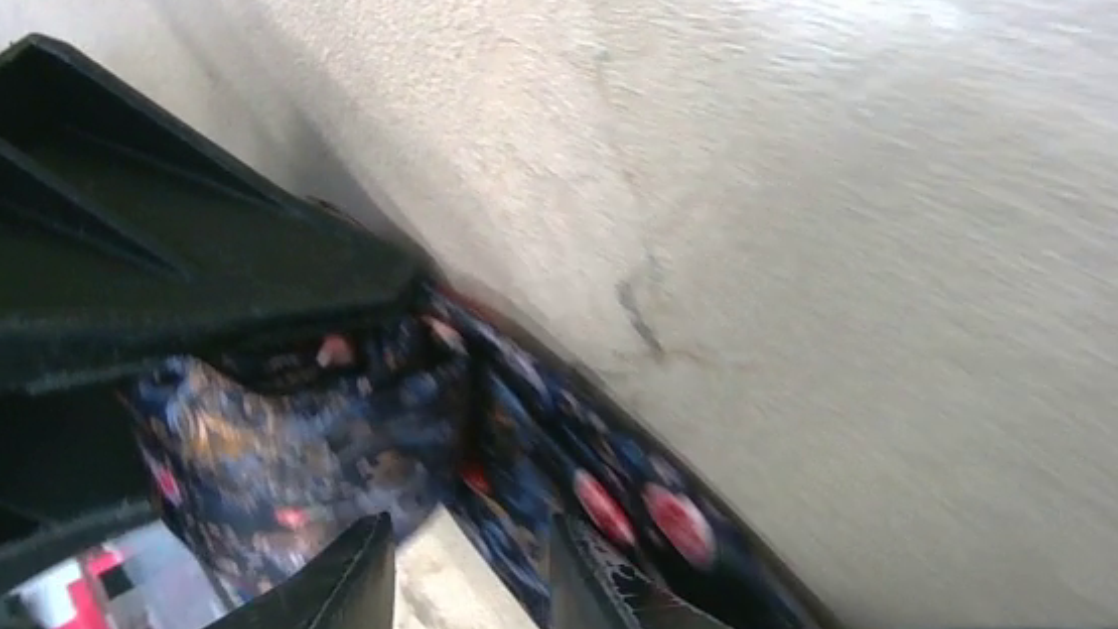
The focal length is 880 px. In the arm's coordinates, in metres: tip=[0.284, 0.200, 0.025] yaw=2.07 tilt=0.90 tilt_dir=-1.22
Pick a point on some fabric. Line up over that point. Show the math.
Fabric: at (401, 420)
Where the gripper would land: (541, 482)
Gap right in the picture: about -0.015 m
Gap up in the picture: about 0.016 m
Picture right, in the arm's axes = (cos(yaw), sin(yaw)) = (cos(2.07), sin(2.07)) = (-0.479, 0.878)
Picture up, in the arm's axes = (-sin(yaw), cos(yaw)) = (-0.878, -0.479)
Move = gap right * picture right + gap up * picture up = -0.015 * (-0.479, 0.878) + 0.016 * (-0.878, -0.479) = (-0.007, -0.021) m
Goal = tip + move = (0.284, 0.200) + (-0.007, -0.021) = (0.277, 0.179) m
Distance to move = sqrt((-0.007)^2 + (-0.021)^2) = 0.022 m
Lined up already (within 0.02 m)? 0.022 >= 0.02, so no
